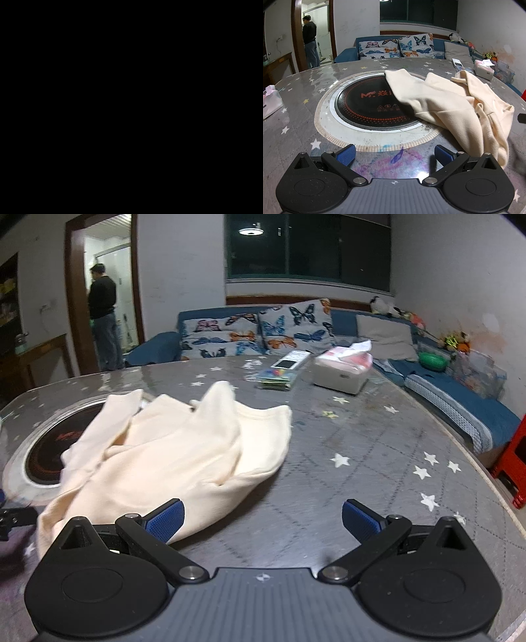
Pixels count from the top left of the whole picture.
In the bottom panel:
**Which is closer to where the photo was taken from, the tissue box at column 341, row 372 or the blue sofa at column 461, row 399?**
Looking at the tissue box at column 341, row 372 and the blue sofa at column 461, row 399, the camera sits closer to the tissue box.

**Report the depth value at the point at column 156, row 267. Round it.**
Along the camera's viewing axis, the point at column 156, row 267 is 63 inches out.

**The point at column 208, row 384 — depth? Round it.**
Relative to the camera, the point at column 208, row 384 sits at a depth of 18 inches.

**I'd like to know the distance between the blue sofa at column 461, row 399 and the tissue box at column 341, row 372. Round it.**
The distance from the blue sofa at column 461, row 399 to the tissue box at column 341, row 372 is 53 inches.

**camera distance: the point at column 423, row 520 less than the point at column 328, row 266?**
Yes

